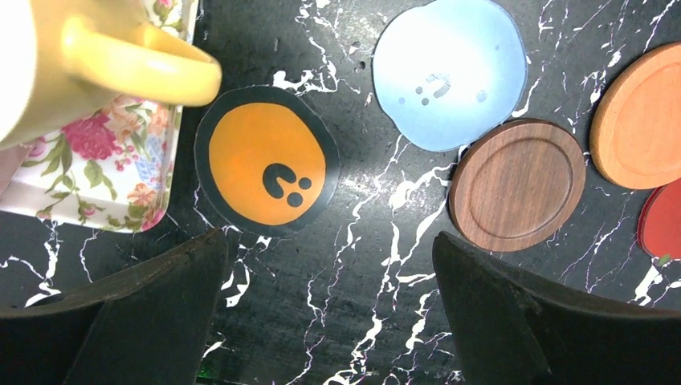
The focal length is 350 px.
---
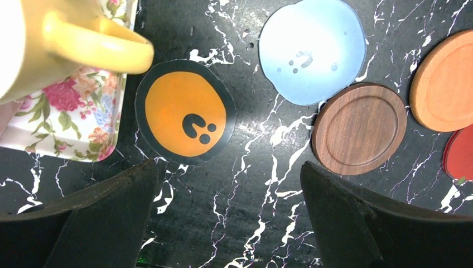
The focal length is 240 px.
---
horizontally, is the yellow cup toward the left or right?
left
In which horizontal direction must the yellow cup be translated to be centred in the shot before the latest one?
right
